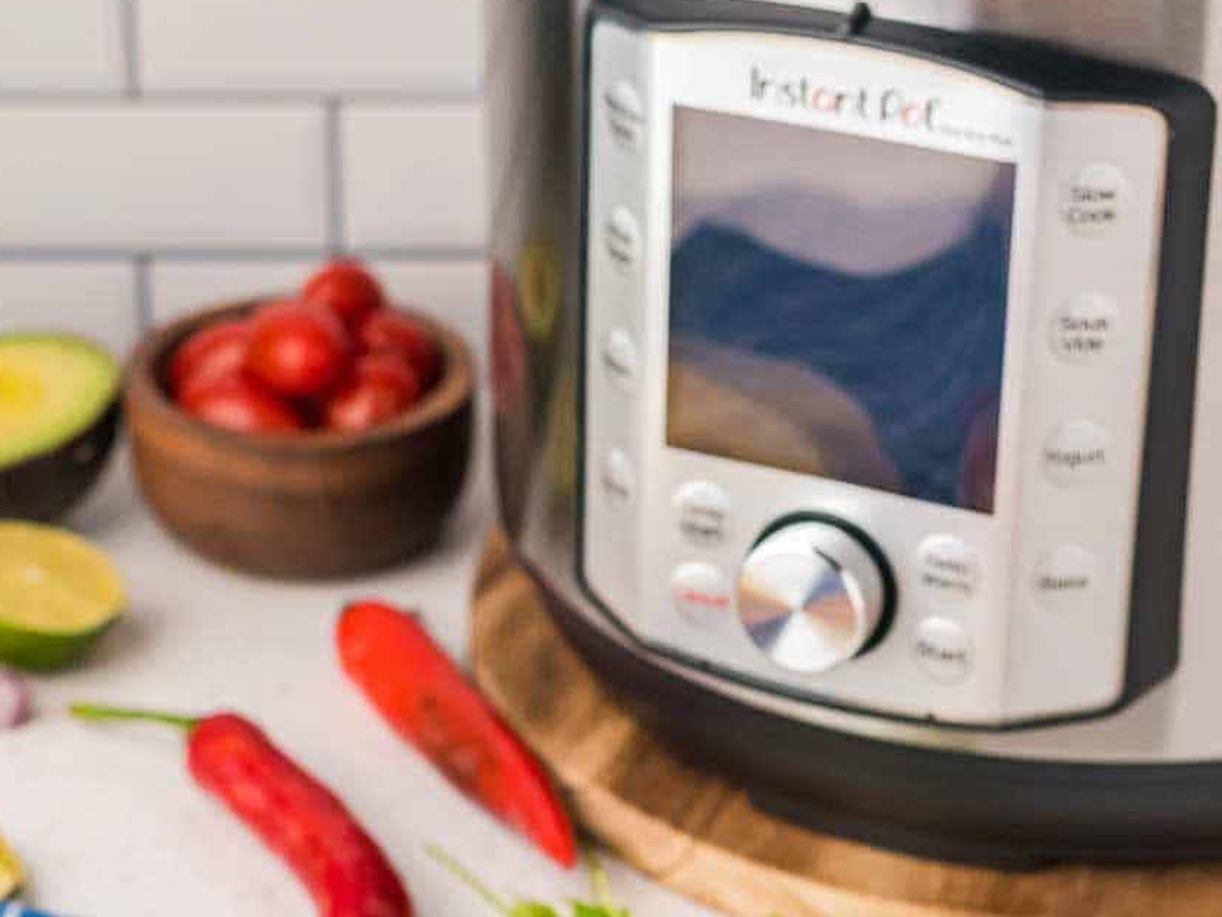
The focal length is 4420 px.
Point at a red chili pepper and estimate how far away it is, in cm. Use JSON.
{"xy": [318, 862], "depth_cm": 113.6}
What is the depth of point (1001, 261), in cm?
100.8
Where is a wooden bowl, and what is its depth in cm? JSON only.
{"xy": [299, 469], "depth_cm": 124.8}
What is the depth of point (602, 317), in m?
1.075
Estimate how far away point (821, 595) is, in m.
1.050
